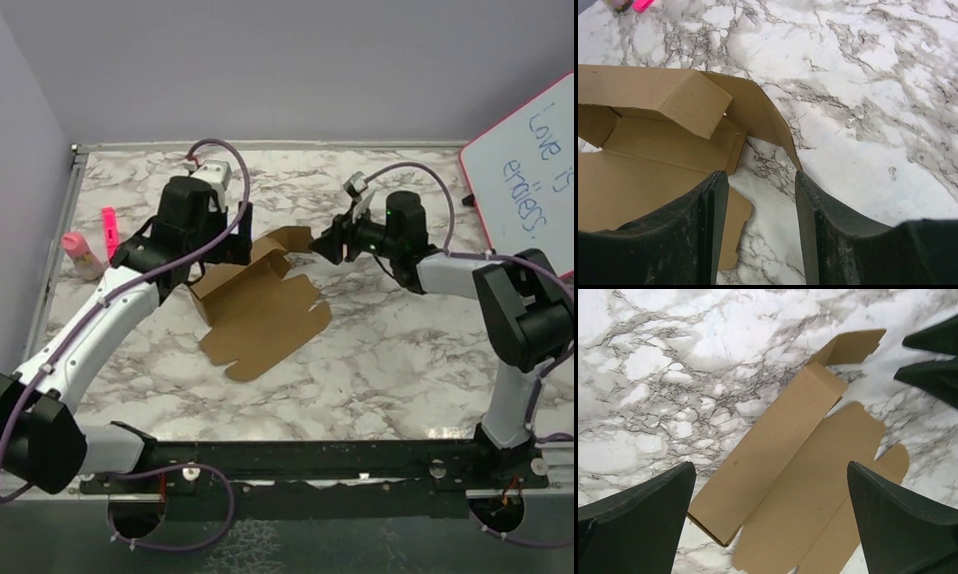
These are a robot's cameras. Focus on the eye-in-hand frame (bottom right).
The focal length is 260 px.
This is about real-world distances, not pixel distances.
Prompt: How far is the spot at (754, 502) away from the spot at (594, 379)?
Response: 259 mm

Prompt: Estimate how far from the lens the spot at (624, 370) is.
Response: 333 mm

Prompt: What's the 3D distance the spot at (624, 370) to the spot at (773, 448)?
Response: 227 mm

Prompt: The spot at (594, 379) — depth?
Response: 330 mm

Prompt: Of the spot at (754, 502) and the spot at (830, 346), which lies nearer to the camera?
Response: The spot at (754, 502)

Prompt: distance camera the spot at (850, 354)
Response: 313 mm

